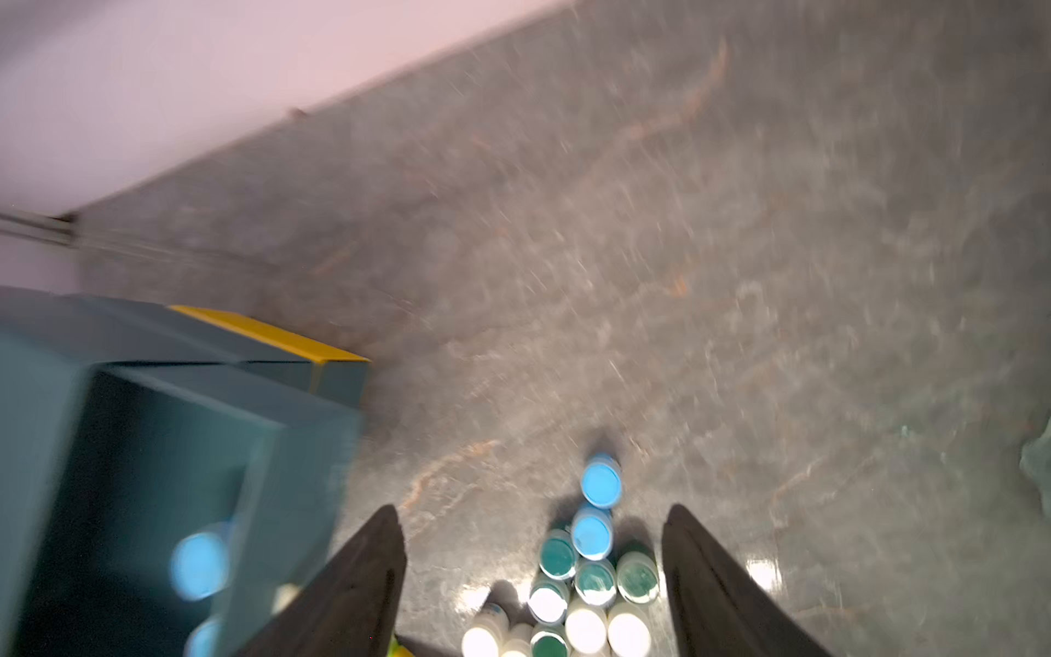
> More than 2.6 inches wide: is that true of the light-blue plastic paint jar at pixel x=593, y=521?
no
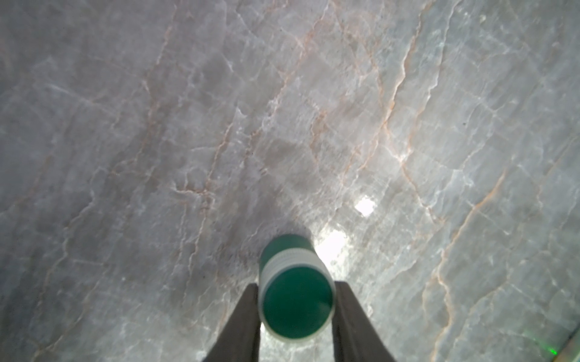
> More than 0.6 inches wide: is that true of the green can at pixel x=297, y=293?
yes
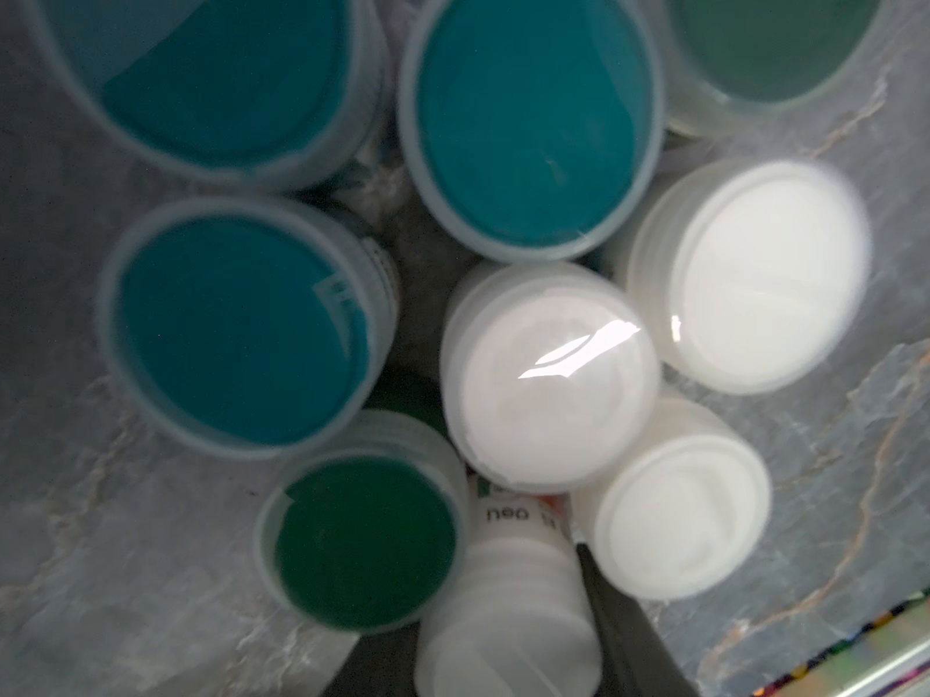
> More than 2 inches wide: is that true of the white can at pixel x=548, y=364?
no
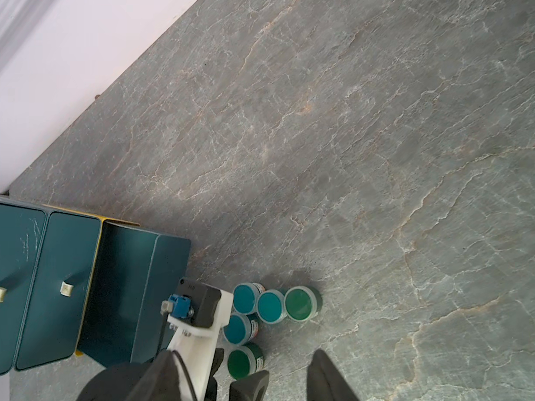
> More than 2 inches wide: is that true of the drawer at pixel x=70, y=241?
yes
